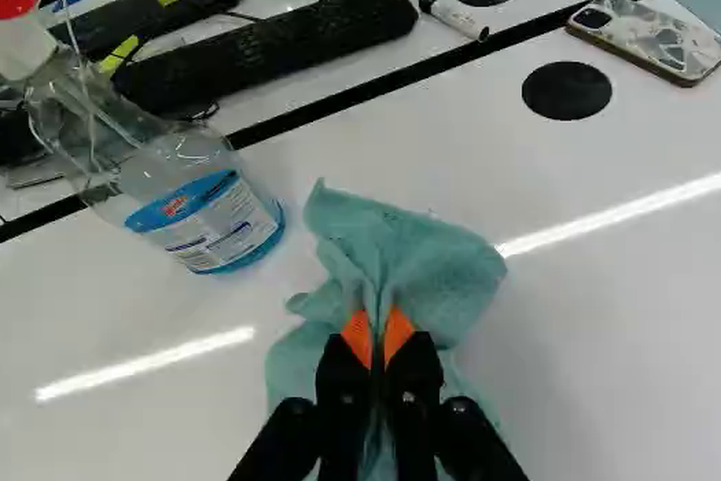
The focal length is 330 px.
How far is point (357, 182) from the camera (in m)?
0.364
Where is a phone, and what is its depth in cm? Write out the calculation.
Location: (657, 37)
Edges: (589, 4), (719, 67)
Apparent size = sqrt((719 - 589)^2 + (67 - 4)^2) = 144 px
Physical size ≈ 16.1 cm
Distance from the camera = focal length * physical size / apparent size = 330 * 16.1 / 144 = 36.9 cm
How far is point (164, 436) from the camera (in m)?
0.288
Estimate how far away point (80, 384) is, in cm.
32.4
